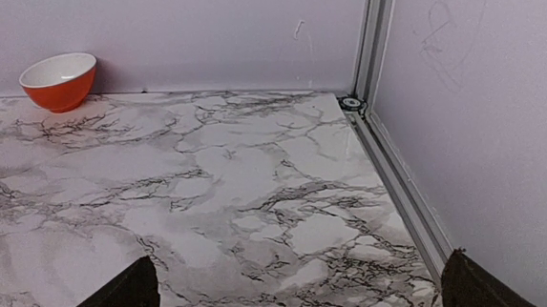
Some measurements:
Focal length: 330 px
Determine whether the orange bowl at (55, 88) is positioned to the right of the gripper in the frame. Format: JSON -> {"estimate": false}
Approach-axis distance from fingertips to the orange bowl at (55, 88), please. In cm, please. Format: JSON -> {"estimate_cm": 25.0}
